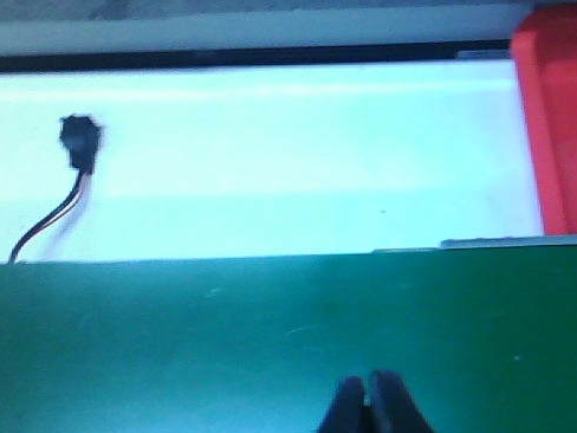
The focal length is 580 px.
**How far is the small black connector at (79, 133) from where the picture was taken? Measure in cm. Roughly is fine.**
38 cm.

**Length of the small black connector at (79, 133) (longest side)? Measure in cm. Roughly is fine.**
4 cm.

